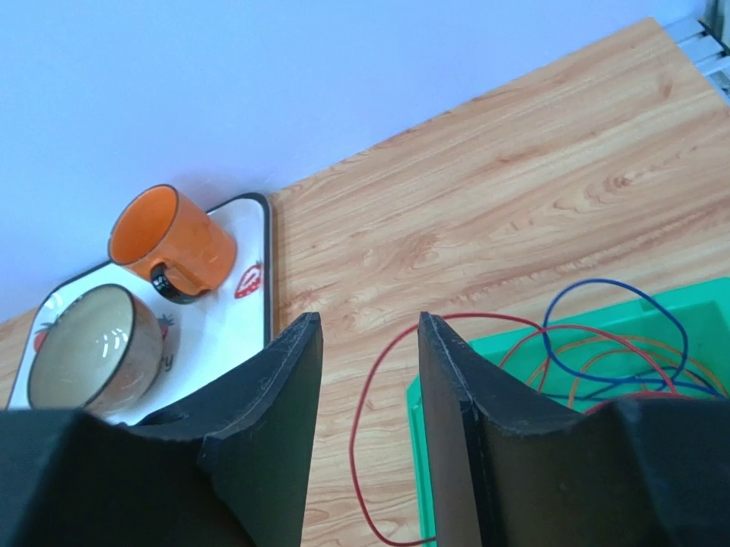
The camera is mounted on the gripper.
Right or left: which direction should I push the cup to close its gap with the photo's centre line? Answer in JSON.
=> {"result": "right"}
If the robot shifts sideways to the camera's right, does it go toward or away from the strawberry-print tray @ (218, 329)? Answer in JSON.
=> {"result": "away from"}
